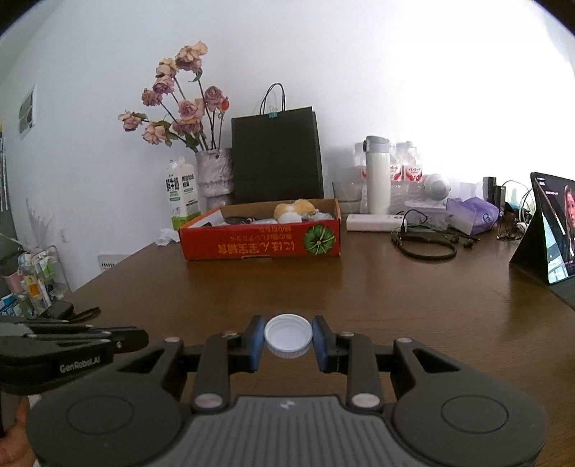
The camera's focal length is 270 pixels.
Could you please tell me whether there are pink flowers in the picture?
Yes, there are pink flowers in a vase at the back of the table.

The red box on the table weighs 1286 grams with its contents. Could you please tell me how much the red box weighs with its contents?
1286 grams

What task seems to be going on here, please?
Picking up or placing a small round white object.

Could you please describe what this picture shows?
A dark gripper reaches over a brown table with a small round white object near its jaws, while a red box, a black bag, a vase of pink flowers and various other items stand toward the back against a white wall.

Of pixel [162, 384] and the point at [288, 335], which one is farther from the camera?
The point at [288, 335] is deeper.

